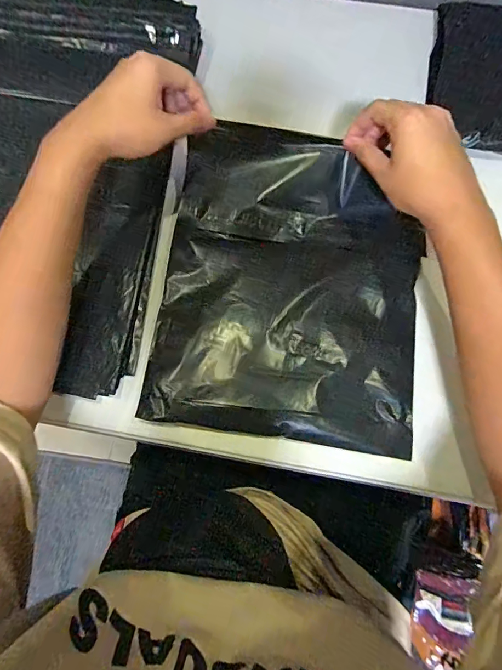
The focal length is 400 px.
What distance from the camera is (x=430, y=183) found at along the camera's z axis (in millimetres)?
354

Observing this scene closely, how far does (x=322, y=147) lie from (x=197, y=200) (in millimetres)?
147

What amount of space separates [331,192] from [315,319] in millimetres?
147

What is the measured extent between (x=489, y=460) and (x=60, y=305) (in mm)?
397

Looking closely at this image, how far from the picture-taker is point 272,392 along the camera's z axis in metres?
0.394

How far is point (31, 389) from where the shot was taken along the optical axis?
0.359 metres

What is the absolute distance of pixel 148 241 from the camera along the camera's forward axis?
44.9 centimetres

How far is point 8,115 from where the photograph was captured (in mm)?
494

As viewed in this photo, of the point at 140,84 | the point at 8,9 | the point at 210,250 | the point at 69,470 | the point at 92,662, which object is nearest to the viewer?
the point at 92,662

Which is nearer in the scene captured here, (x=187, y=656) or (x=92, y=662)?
(x=92, y=662)

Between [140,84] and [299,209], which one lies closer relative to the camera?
[140,84]

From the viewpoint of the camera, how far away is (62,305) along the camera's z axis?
1.239ft

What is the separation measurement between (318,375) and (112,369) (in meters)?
0.209

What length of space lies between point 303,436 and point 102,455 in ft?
1.326

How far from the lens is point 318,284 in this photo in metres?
0.424

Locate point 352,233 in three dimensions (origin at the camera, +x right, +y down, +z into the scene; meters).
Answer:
(0.112, -0.112, 0.442)

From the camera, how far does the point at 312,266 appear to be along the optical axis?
431 mm

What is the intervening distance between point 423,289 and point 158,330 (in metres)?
0.294

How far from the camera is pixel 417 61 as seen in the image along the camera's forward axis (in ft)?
1.671

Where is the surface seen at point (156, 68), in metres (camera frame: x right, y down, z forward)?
(-0.086, -0.243, 0.366)

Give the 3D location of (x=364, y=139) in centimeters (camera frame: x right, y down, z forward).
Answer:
(11.8, -20.2, 41.5)

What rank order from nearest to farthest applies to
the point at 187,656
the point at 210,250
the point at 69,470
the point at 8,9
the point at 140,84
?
the point at 187,656 < the point at 140,84 < the point at 210,250 < the point at 8,9 < the point at 69,470
